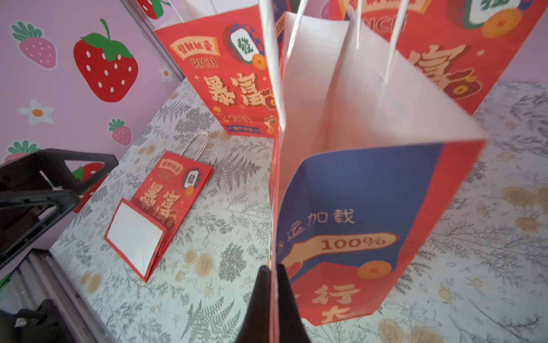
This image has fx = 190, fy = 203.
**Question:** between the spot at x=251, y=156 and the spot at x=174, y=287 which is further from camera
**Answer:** The spot at x=251, y=156

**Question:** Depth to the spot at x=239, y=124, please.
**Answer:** 48.8 centimeters

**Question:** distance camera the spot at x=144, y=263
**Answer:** 41.6 centimeters

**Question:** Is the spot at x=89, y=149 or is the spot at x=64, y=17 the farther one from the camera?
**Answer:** The spot at x=89, y=149

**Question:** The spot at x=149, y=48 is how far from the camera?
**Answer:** 71.5 centimeters

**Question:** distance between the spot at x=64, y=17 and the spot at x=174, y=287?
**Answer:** 72.6 centimeters

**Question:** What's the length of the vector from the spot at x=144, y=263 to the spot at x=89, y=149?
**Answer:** 46.1 centimeters

